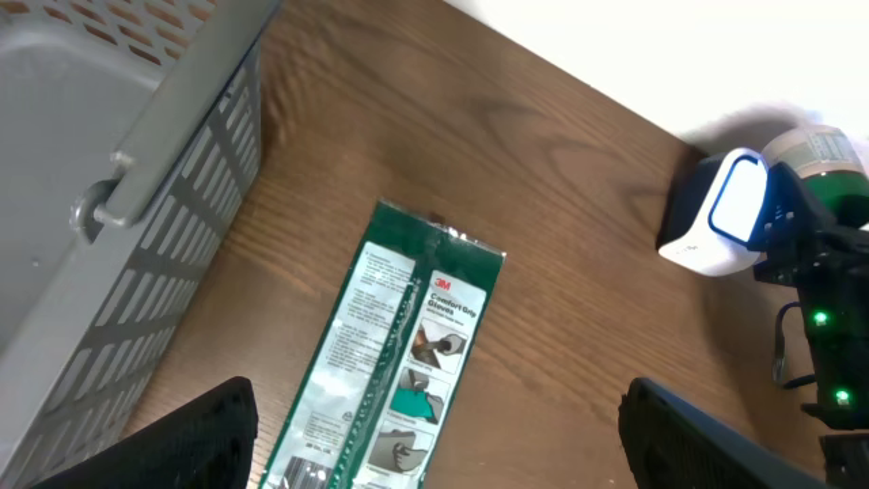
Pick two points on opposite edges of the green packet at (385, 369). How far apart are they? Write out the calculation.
Physical span: about 13.6 cm
Endpoints: (319, 342), (454, 397)
Span in pixels = sqrt((454 - 319)^2 + (397 - 342)^2) = 146 px
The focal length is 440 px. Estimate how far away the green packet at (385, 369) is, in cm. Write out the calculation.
Distance = focal length * physical span / span in pixels = 440 * 13.6 / 146 = 41.0 cm
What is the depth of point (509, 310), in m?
0.46
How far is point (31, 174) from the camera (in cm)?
34.6
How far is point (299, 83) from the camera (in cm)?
44.1
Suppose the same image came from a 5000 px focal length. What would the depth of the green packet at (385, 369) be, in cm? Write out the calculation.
Distance = focal length * physical span / span in pixels = 5000 * 13.6 / 146 = 465.8 cm
